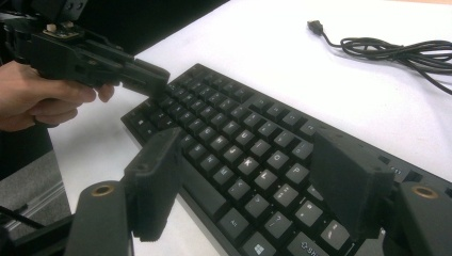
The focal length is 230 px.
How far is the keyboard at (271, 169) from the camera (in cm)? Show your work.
Actual span ~ 12.6 cm
Endpoints: (204, 223), (327, 125)
Apparent span = sqrt((327 - 204)**2 + (223 - 125)**2) = 157 px
Distance from the camera = focal length * actual span / apparent span = 230 * 12.6 / 157 = 18.5 cm
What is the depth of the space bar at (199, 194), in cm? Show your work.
Actual span ~ 1.6 cm
Endpoints: (194, 200), (209, 185)
Apparent span = sqrt((209 - 194)**2 + (200 - 185)**2) = 21 px
Distance from the camera = focal length * actual span / apparent span = 230 * 1.6 / 21 = 17.5 cm
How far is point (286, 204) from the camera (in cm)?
15.6
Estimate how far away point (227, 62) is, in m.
0.341
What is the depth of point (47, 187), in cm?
115.7
